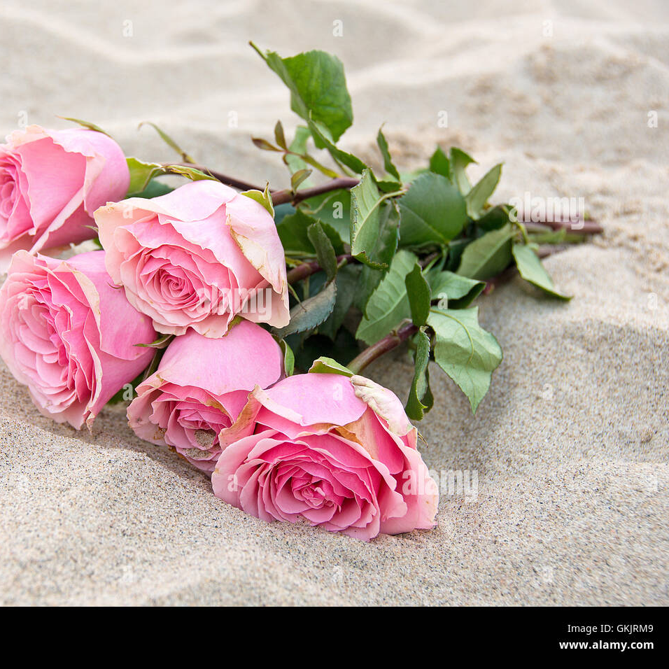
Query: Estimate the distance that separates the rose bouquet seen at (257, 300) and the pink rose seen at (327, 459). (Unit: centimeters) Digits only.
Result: 5.7
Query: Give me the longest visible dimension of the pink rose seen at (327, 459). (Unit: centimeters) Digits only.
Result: 6.7
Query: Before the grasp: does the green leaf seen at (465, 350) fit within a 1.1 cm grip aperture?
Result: no
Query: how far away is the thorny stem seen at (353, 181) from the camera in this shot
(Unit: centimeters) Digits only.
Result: 35.5
